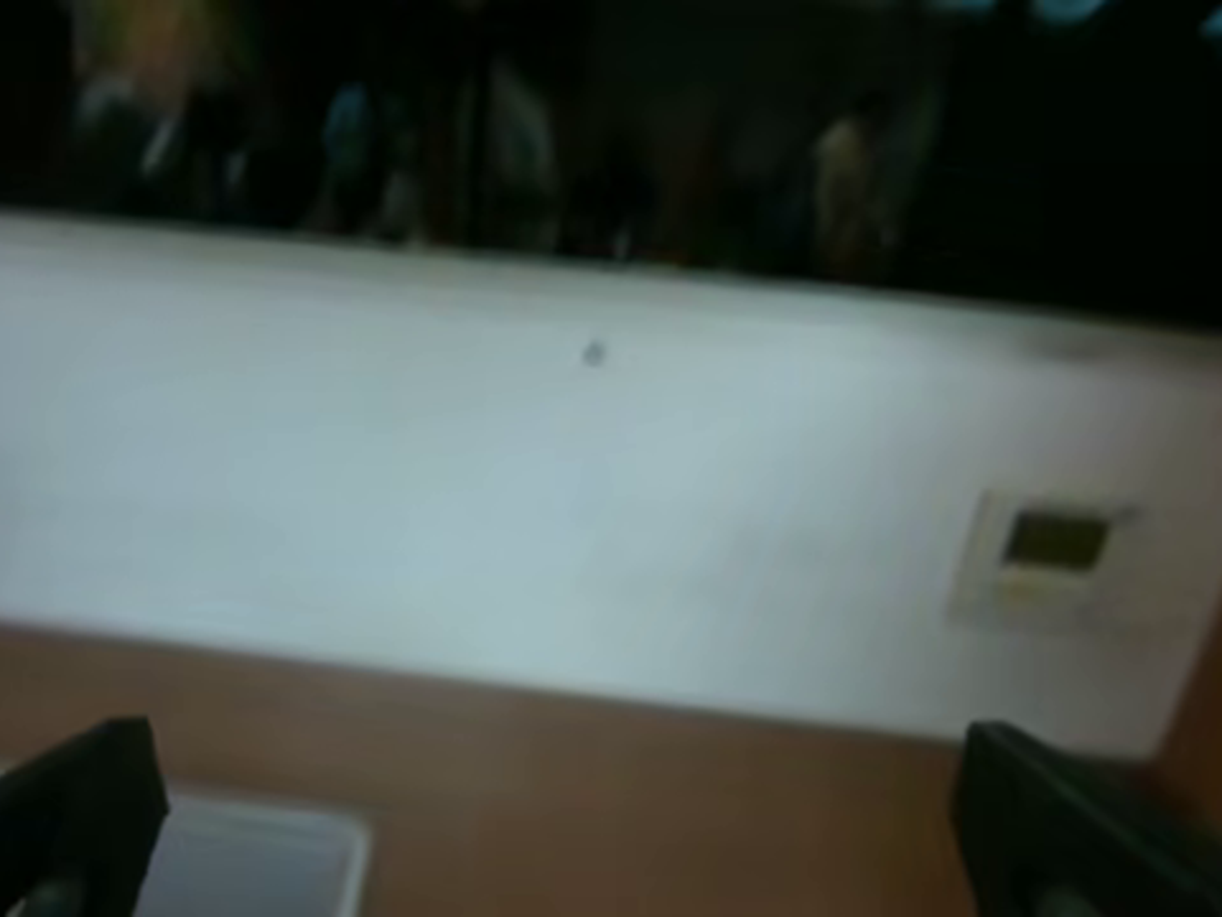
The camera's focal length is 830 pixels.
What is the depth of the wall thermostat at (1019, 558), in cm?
70.6
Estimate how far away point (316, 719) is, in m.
0.72
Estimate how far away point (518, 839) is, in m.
0.62
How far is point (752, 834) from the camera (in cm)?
64.9
